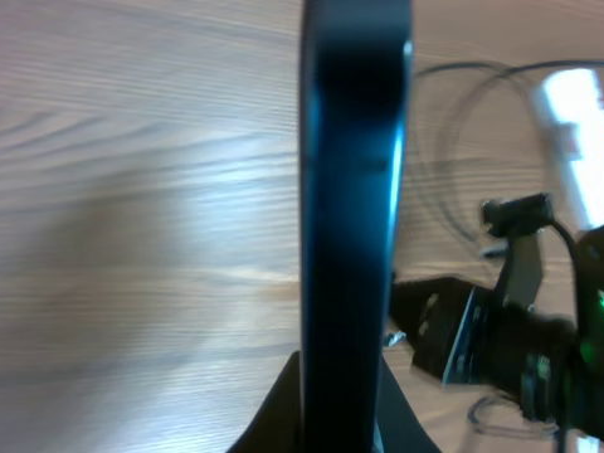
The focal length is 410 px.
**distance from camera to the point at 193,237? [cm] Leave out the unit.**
35.0

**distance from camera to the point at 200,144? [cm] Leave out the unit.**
35.1

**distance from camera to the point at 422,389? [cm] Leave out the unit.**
43.1

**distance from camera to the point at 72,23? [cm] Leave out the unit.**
31.8

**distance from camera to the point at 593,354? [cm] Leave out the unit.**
18.9

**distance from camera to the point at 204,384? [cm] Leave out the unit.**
35.4

